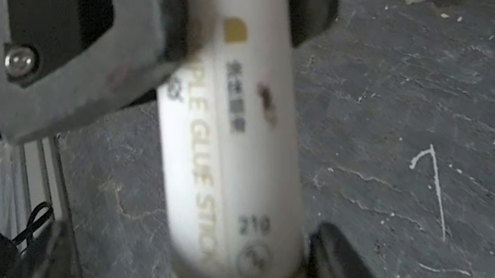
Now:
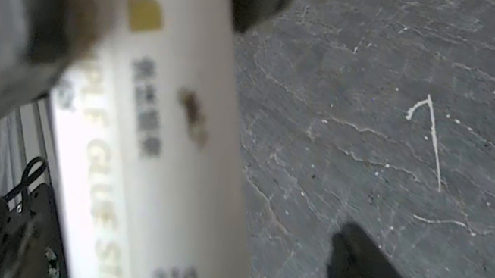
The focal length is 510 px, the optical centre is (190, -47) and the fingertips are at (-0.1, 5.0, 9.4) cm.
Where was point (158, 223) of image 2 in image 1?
[243, 181]
